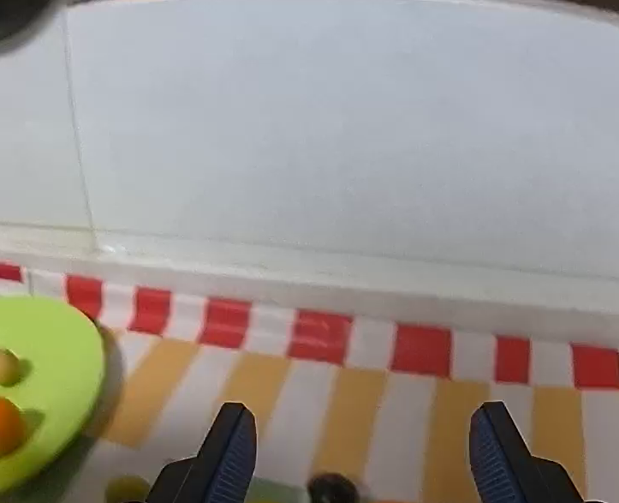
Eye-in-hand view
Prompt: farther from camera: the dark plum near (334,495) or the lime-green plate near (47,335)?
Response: The lime-green plate

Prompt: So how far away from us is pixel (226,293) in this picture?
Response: Around 39.7 cm

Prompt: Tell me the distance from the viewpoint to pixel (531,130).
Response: Around 30.8 cm

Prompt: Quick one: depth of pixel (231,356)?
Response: Around 37.1 cm

